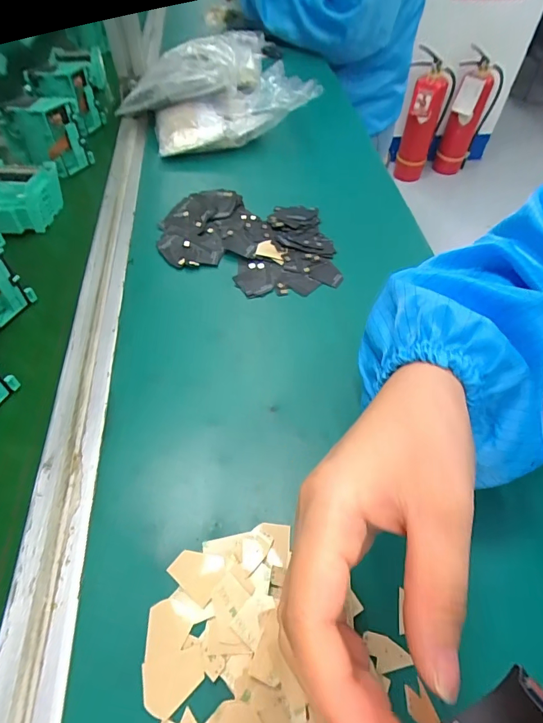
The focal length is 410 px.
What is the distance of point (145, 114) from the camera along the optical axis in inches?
22.30

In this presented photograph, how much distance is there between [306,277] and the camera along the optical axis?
0.38 m

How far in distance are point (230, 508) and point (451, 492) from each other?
149 mm

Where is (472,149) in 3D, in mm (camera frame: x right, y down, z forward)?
(998, -1054, 2020)

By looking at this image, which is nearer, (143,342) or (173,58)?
(143,342)

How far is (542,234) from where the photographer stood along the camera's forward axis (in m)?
0.27

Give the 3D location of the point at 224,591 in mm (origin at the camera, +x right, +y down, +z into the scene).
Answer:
(-25, 125, 220)

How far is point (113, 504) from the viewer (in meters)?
0.25

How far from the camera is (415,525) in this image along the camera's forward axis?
0.456 feet

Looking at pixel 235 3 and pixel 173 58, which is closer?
pixel 173 58

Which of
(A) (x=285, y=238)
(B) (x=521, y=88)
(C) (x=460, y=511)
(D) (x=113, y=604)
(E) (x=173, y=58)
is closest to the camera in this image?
(C) (x=460, y=511)

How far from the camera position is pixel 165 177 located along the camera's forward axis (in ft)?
1.56

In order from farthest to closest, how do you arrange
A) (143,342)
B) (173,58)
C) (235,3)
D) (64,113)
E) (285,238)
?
(235,3), (173,58), (64,113), (285,238), (143,342)

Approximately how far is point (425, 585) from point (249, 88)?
67.6 centimetres

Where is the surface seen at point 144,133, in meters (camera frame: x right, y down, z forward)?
(-0.165, -0.298, 0.530)

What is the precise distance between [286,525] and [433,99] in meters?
2.04

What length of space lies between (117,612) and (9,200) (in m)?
0.39

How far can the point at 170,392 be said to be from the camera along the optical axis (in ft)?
0.96

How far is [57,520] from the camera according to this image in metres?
0.24

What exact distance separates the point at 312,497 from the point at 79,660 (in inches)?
6.37

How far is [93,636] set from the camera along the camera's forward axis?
210 millimetres

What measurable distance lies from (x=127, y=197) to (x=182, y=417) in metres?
0.29

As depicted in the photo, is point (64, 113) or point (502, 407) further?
point (64, 113)
